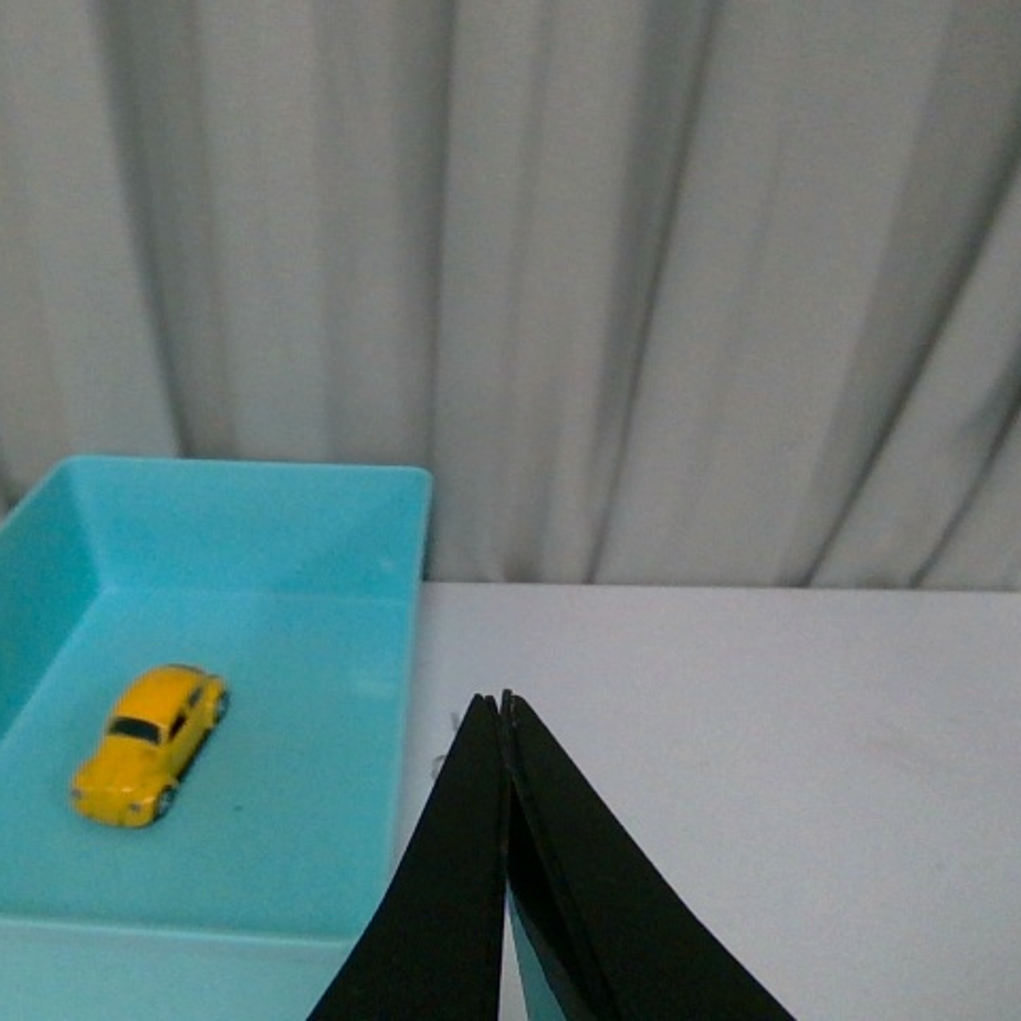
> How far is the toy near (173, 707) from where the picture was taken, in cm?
Looks like 44.4 centimetres.
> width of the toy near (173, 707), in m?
Probably around 0.047 metres.
